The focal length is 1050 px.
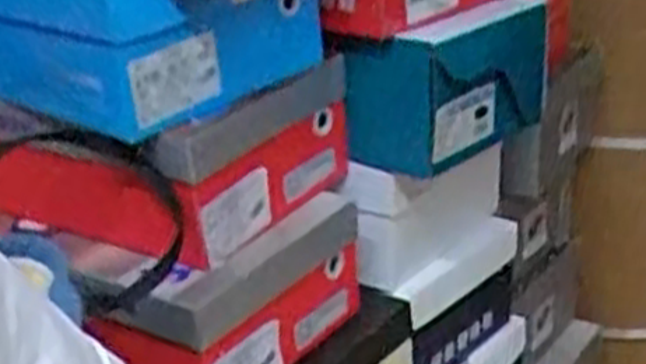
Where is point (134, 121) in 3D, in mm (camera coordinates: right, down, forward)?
(-139, -45, 773)

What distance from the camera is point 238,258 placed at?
0.806 meters

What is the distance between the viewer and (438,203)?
96.3 centimetres

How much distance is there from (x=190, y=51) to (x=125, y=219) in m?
0.154

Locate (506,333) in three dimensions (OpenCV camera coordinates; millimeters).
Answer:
(189, 156, 1083)

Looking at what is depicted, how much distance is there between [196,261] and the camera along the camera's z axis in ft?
2.622

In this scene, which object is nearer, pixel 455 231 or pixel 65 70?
pixel 65 70

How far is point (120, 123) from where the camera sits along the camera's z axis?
0.789 m

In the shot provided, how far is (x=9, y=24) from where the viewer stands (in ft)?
2.784

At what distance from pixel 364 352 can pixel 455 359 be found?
0.161 m

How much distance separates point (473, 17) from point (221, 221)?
0.251 meters

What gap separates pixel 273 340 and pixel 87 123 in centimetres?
22.7

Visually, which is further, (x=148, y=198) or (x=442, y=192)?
(x=442, y=192)

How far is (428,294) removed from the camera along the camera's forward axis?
99.7 centimetres

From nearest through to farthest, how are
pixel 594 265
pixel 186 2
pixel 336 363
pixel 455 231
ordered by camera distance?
pixel 186 2 < pixel 336 363 < pixel 455 231 < pixel 594 265

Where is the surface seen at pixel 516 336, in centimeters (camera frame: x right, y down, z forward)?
(20.4, 16.3, 110.7)

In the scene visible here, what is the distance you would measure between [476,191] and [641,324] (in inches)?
17.26

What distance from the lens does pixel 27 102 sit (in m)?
0.860

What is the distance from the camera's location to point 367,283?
0.990 metres

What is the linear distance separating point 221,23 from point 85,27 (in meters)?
0.111

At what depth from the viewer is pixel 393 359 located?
924mm

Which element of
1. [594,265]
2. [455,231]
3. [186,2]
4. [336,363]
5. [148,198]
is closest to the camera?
[186,2]

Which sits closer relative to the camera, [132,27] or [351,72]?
[132,27]
